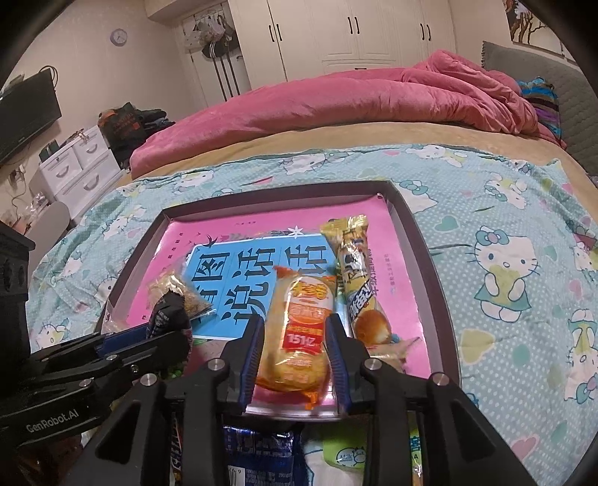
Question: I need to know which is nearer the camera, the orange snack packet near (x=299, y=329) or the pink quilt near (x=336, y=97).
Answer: the orange snack packet

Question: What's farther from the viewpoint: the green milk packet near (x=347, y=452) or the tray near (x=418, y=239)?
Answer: the tray

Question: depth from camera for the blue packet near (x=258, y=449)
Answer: about 10.0 centimetres

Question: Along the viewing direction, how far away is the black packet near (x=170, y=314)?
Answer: about 11.2 centimetres

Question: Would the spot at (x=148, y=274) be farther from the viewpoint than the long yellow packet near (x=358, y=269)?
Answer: yes

